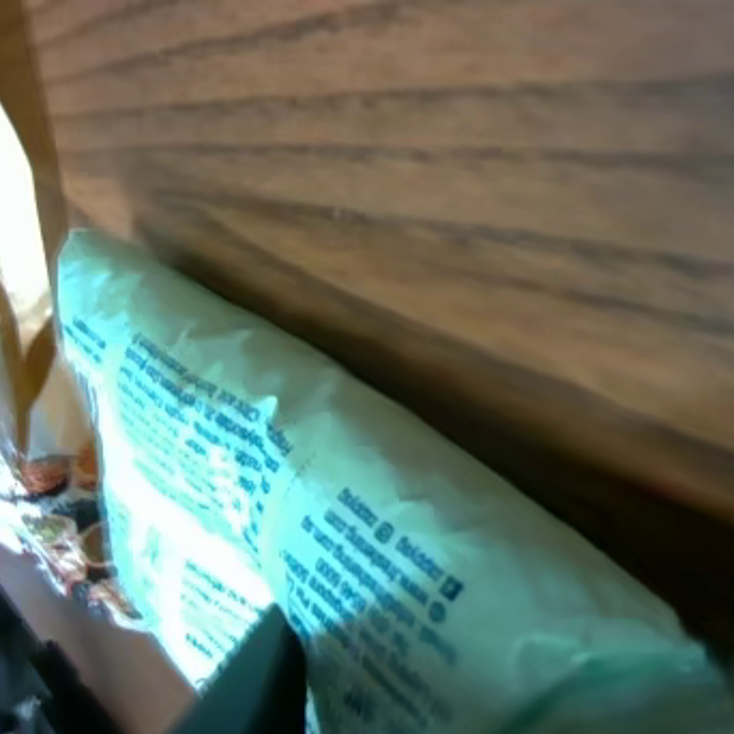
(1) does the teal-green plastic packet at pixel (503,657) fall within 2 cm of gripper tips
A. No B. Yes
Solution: A
